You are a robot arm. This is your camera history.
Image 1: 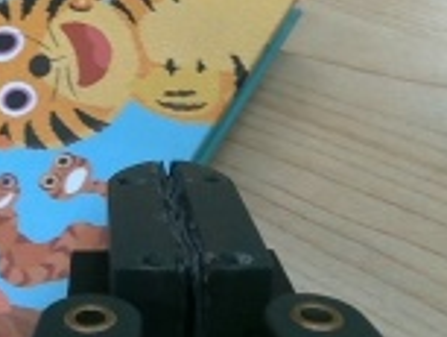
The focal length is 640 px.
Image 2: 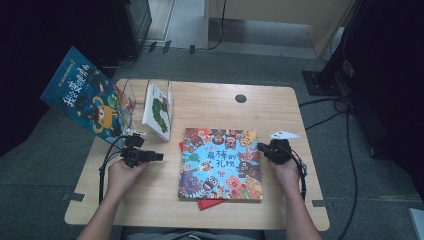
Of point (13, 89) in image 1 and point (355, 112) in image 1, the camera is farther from point (355, 112) in image 1.
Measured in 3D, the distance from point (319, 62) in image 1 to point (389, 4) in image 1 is 27 mm.
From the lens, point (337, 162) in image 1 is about 143 mm away.
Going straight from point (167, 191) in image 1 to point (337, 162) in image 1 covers 60 mm.
